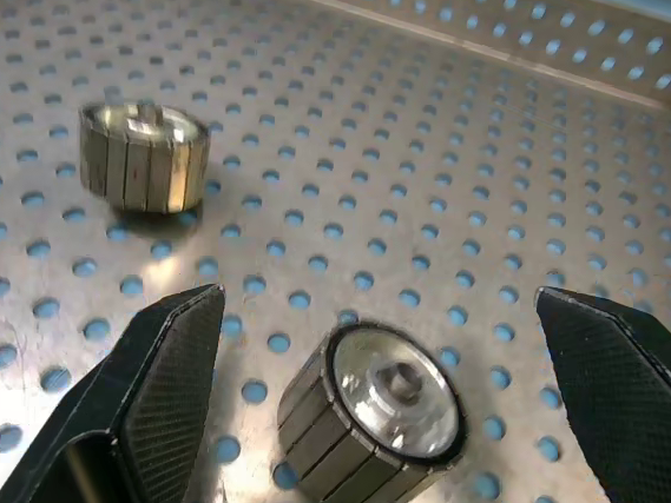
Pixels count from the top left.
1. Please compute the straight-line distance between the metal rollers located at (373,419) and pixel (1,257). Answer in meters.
About 0.117 m, straight-line.
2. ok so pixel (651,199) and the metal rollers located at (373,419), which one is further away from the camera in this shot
Pixel (651,199).
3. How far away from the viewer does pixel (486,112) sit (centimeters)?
Its depth is about 23.8 cm.
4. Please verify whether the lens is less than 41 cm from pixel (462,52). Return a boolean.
true
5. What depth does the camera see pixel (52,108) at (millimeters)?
Roughly 179 mm.
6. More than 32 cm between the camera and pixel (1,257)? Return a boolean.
false
